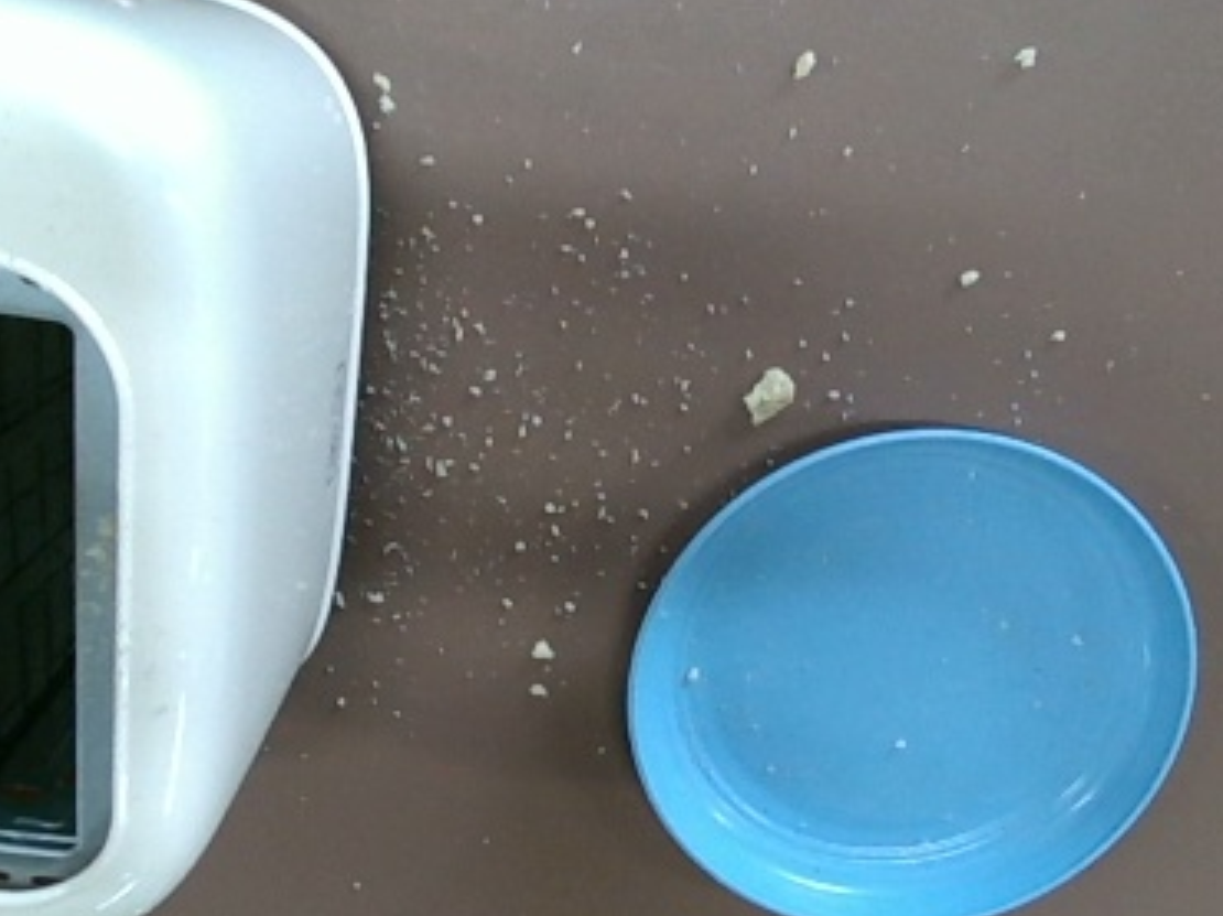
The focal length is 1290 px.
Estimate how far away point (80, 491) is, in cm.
26.9
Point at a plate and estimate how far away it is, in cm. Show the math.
Position in the image: (913, 666)
Edges: (629, 679), (1194, 679)
Size in pixels = 1194 − 629 = 565 px
Actual size ≈ 19.7 cm
Distance from the camera = focal length × actual size ÷ size in pixels = 1290 × 19.7 ÷ 565 = 45.0 cm
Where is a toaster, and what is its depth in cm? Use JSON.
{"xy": [74, 170], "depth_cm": 24.3}
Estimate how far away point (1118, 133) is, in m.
0.400
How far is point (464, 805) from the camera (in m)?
0.484
